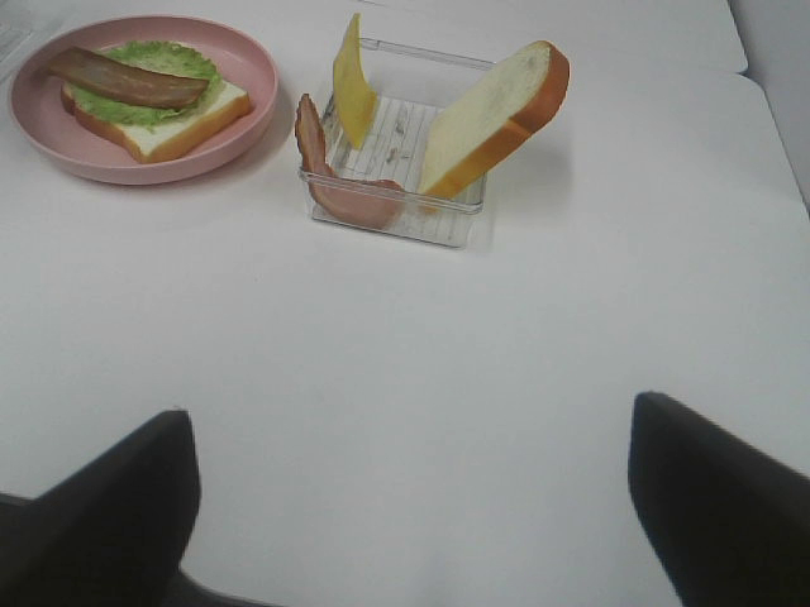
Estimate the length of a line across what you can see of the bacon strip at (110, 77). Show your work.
Real size ≈ 12.5 cm
Edge pixels: (49, 62), (196, 98)
Size in pixels = sqrt((196 - 49)^2 + (98 - 62)^2) = 151 px
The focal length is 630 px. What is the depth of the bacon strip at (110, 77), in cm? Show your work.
Depth = focal length * real size / size in pixels = 630 * 12.5 / 151 = 52.2 cm
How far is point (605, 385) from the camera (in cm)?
40.8
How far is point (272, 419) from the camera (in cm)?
37.1
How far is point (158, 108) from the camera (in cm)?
49.5
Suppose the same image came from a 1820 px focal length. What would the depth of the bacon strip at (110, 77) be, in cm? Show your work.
Depth = focal length * real size / size in pixels = 1820 * 12.5 / 151 = 150.7 cm
